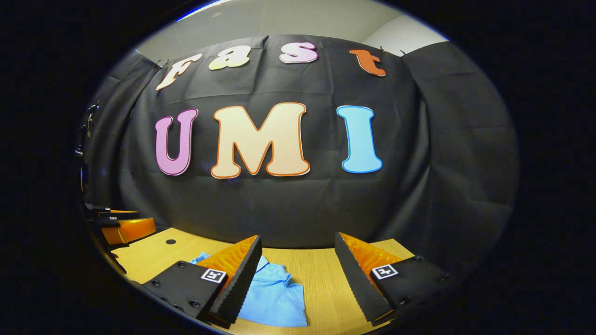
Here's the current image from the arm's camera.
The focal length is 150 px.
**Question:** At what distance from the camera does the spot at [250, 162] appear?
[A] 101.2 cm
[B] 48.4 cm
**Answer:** B

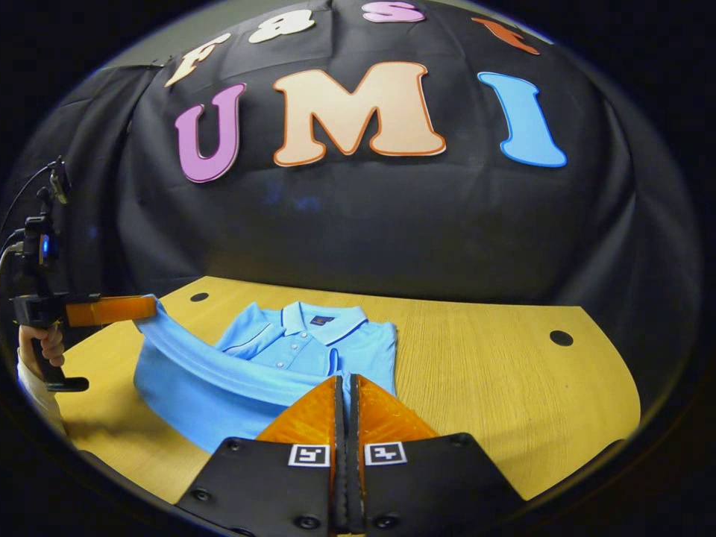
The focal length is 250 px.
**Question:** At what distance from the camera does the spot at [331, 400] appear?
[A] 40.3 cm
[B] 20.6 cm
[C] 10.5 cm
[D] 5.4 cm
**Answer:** C

